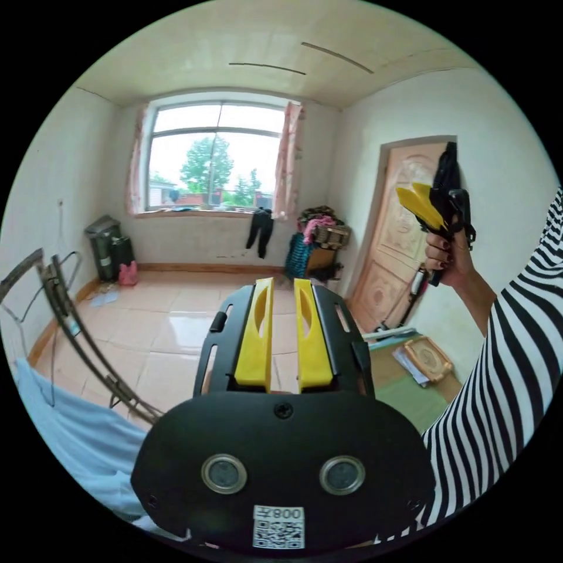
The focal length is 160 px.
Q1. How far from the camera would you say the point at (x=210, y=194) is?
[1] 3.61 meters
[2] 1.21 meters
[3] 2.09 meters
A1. [3]

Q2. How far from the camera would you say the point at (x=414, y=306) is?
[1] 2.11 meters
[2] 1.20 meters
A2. [2]

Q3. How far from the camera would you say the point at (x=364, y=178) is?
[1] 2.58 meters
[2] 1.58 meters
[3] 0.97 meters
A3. [2]

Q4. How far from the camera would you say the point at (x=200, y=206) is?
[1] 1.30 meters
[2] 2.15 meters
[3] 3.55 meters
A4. [2]

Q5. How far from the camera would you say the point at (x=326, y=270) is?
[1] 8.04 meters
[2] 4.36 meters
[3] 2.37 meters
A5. [3]

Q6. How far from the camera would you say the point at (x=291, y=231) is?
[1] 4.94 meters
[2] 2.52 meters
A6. [2]

